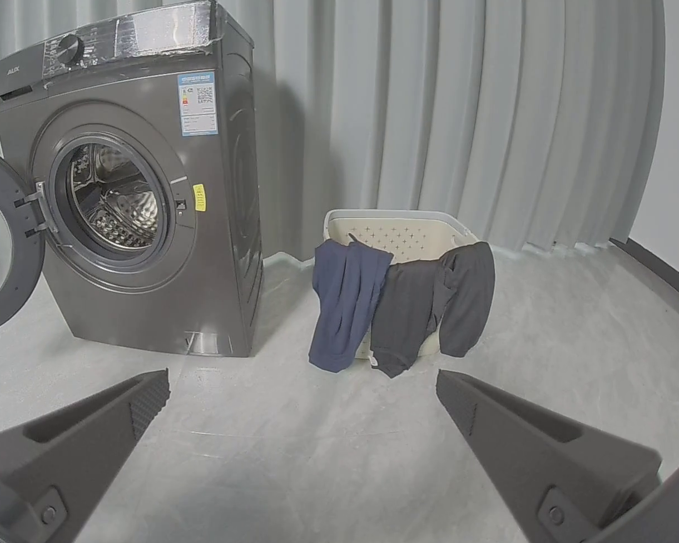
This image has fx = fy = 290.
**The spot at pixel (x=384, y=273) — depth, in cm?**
approximately 59.6 cm

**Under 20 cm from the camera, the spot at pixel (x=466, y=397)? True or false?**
true

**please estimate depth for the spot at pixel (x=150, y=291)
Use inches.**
approximately 23.9 in

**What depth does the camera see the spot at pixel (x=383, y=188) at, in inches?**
approximately 45.0 in

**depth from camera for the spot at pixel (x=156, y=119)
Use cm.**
approximately 40.2 cm

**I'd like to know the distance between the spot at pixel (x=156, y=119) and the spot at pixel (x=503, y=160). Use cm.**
approximately 123.3 cm

